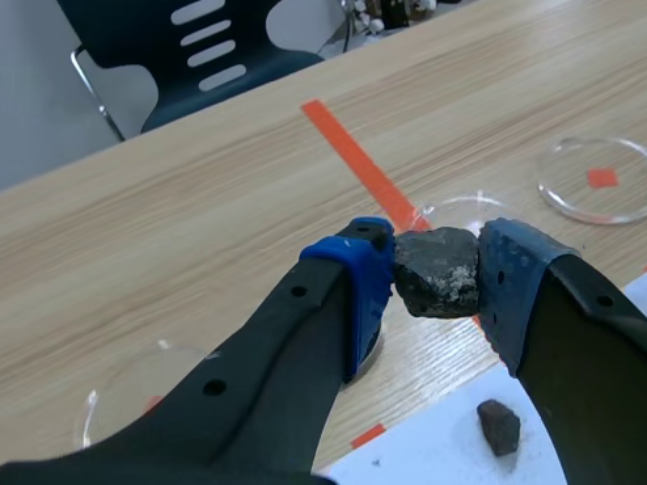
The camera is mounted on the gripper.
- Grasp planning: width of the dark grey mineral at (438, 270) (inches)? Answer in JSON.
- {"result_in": 0.9}
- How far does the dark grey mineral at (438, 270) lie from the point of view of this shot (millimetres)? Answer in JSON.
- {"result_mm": 138}
